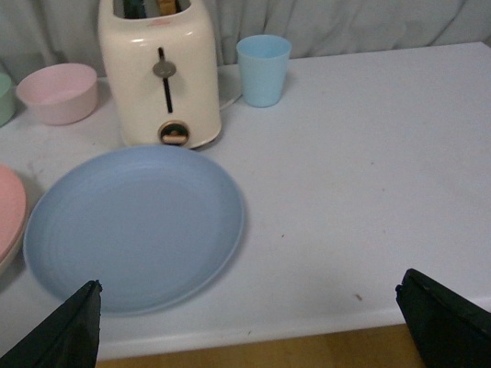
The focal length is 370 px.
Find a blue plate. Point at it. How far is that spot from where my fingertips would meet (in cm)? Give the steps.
Where the fingertips would meet: pixel (234, 282), depth ≈ 10.0 cm
Blue plate: pixel (144, 221), depth ≈ 40.8 cm
Forward = object depth - fingertip depth = 40.8 - 10.0 = 30.8 cm
Right of the fingertips ≈ -7.5 cm
Down from the fingertips ≈ 0.1 cm
Straight-line distance = √(forward² + right² + down²) = √(30.8² + (-7.5)² + 0.1²) = 31.7 cm
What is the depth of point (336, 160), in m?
0.469
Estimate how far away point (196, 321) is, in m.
0.328
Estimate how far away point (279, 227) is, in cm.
39.8
